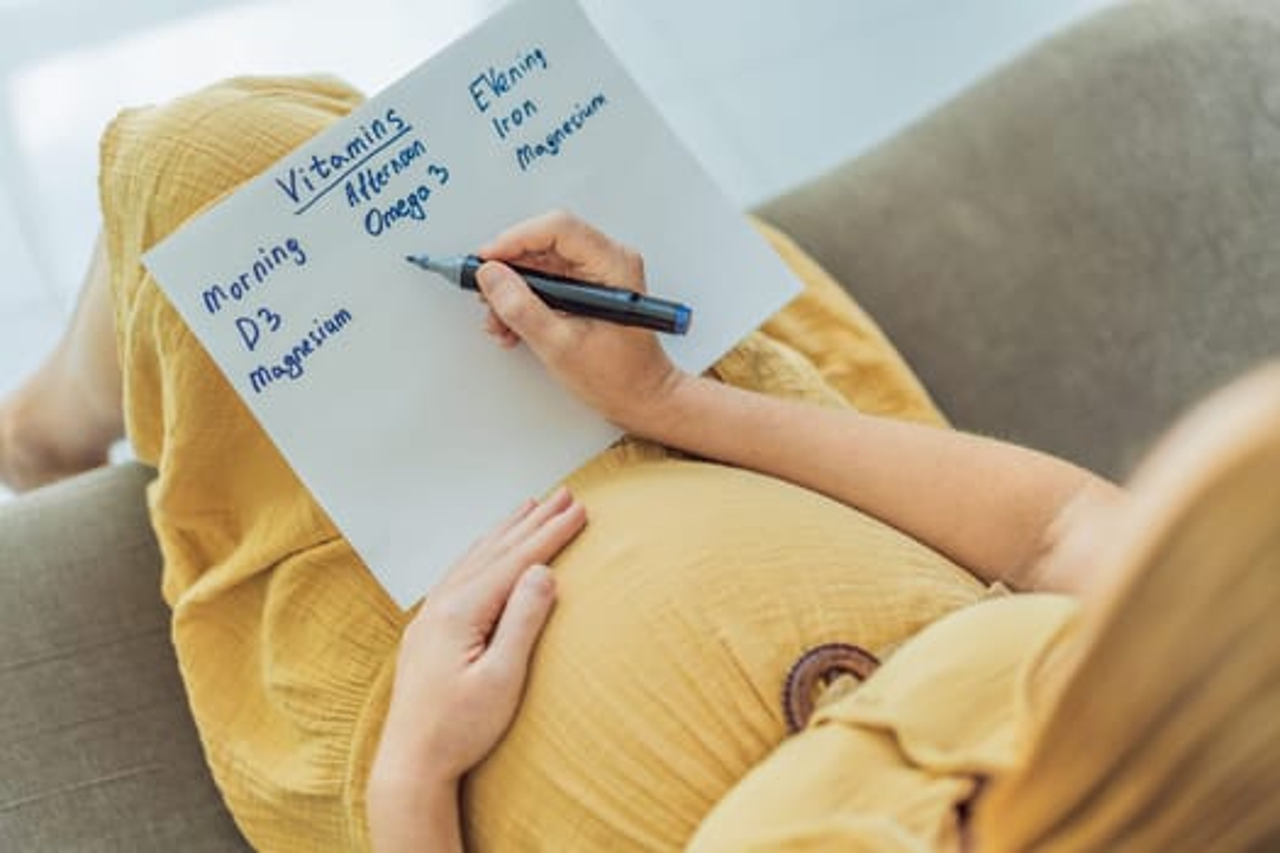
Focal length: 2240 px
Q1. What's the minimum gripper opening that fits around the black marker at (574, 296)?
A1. 1.5 cm

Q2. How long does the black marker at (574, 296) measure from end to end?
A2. 13.0 cm

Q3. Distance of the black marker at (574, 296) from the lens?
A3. 100.7 cm

